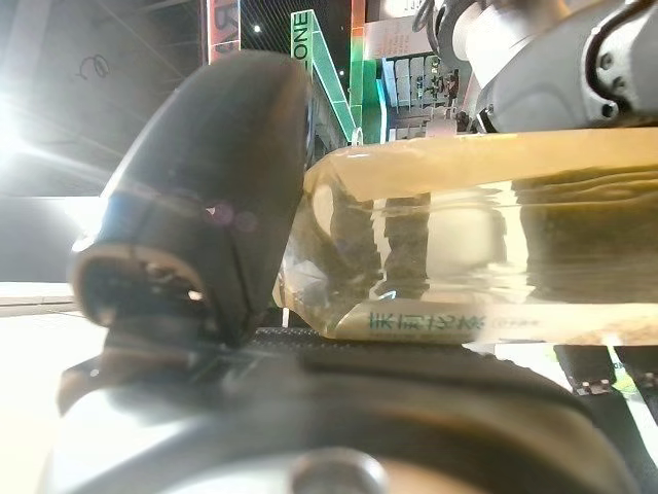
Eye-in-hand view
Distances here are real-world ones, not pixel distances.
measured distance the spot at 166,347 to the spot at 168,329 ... 0.1 inches
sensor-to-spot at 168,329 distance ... 2.2 inches
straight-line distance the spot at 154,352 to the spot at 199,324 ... 0.3 inches
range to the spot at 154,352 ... 2.2 inches
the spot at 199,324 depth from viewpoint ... 2.3 inches
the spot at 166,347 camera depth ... 2.2 inches
